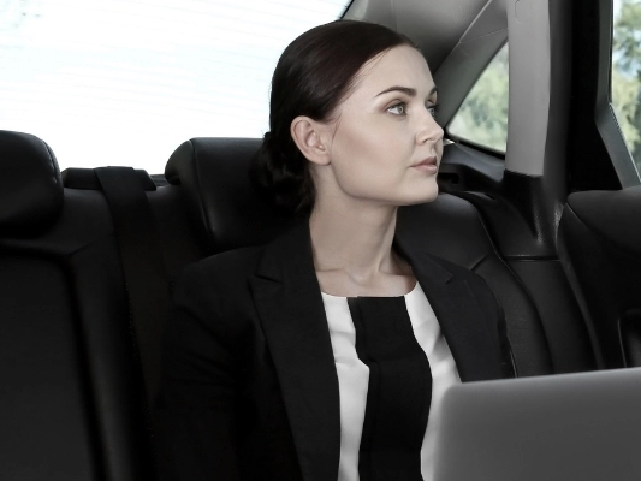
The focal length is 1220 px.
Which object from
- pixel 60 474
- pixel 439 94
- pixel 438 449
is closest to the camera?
pixel 438 449

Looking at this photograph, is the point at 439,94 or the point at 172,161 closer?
the point at 172,161

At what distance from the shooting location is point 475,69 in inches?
94.9

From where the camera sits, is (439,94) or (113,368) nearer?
(113,368)

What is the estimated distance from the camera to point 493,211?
2.23 metres

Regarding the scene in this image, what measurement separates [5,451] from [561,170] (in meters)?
1.08

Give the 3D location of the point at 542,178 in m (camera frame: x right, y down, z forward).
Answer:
(0.41, -0.11, 2.22)

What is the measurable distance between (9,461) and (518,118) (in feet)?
3.57

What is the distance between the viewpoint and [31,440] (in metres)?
1.86

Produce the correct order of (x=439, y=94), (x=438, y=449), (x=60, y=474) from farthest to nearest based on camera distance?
(x=439, y=94) > (x=60, y=474) > (x=438, y=449)

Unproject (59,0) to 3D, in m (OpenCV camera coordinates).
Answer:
(-0.61, -0.57, 2.92)

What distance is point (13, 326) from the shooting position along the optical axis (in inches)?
75.3

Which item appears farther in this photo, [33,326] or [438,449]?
[33,326]

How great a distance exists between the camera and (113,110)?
2921 millimetres

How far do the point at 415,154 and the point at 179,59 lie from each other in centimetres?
128

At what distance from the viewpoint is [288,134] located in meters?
1.98

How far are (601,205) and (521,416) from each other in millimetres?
1472

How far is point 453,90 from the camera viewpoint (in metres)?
2.47

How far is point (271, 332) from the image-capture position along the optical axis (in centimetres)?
175

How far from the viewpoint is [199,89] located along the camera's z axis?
2.99 metres

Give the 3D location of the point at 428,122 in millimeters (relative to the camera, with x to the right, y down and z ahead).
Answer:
(167, -183, 1870)

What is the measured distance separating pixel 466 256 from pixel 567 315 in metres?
0.21

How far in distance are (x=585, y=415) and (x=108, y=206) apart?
147 centimetres
